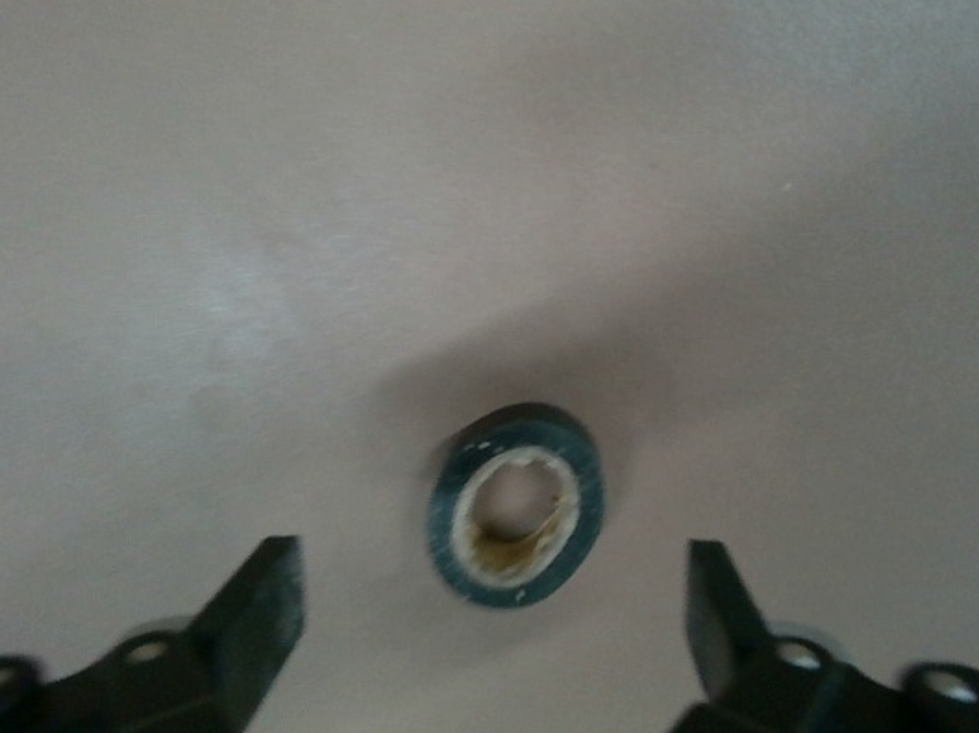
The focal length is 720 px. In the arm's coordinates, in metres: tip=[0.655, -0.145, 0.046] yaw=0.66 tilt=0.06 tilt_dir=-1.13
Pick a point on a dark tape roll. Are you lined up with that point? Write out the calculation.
Dark tape roll: pixel (489, 571)
Spot straight below the gripper: (506, 505)
Error right in the image ~ -0.005 m
Error up in the image ~ -0.014 m
Image right, in the arm's axes = (cos(yaw), sin(yaw)) = (cos(0.66), sin(0.66)) = (0.790, 0.613)
Image up, in the arm's axes = (-sin(yaw), cos(yaw)) = (-0.613, 0.790)
Move = error right * image right + error up * image up = -0.005 * (0.790, 0.613) + (-0.014) * (-0.613, 0.790) = (0.005, -0.014) m
Target = tip + move = (0.655, -0.145) + (0.005, -0.014) = (0.660, -0.159) m
Length of the move = sqrt(0.005**2 + (-0.014)**2) = 0.015 m
Lined up (within 0.02 m)? 0.015 < 0.02, so yes
